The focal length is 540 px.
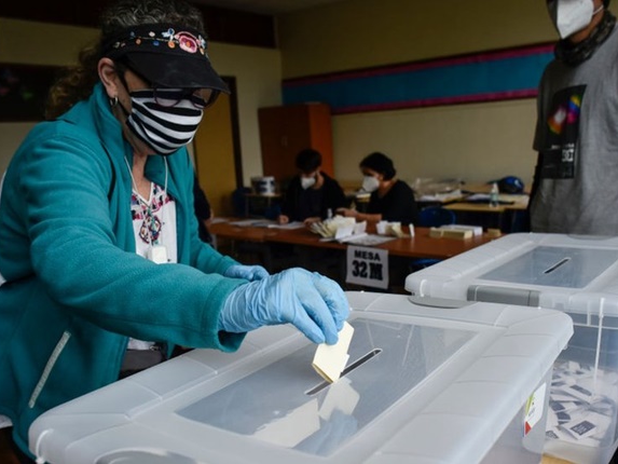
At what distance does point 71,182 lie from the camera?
73 cm

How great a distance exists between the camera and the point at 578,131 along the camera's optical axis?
63.6 inches

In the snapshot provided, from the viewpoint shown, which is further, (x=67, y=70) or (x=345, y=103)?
(x=345, y=103)

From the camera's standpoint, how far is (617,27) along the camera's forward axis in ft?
5.13

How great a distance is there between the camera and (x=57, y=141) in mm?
777

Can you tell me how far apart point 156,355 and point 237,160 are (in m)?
6.50

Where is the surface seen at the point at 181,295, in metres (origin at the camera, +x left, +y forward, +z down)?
(0.14, 0.60, 0.07)

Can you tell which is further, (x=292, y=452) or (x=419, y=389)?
(x=419, y=389)

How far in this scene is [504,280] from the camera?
984 millimetres

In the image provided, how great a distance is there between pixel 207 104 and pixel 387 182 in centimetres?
313

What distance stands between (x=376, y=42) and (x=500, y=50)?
5.15ft

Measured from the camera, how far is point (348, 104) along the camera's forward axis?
7059mm

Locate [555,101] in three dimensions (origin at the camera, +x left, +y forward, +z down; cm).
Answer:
(-78, 169, -41)

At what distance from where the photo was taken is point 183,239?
3.49ft

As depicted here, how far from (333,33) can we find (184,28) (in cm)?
659

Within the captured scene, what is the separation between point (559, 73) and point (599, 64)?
0.48 ft

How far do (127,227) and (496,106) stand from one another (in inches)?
224

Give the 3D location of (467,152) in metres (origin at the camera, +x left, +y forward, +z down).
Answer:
(-1.81, 6.12, -0.90)

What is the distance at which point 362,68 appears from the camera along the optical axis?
6.82 m

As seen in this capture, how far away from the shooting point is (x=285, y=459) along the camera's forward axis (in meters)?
0.47

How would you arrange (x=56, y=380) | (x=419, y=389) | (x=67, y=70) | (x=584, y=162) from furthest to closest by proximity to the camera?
(x=584, y=162)
(x=67, y=70)
(x=56, y=380)
(x=419, y=389)

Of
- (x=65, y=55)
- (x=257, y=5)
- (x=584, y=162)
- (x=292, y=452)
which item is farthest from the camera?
(x=257, y=5)

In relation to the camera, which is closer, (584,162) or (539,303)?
(539,303)
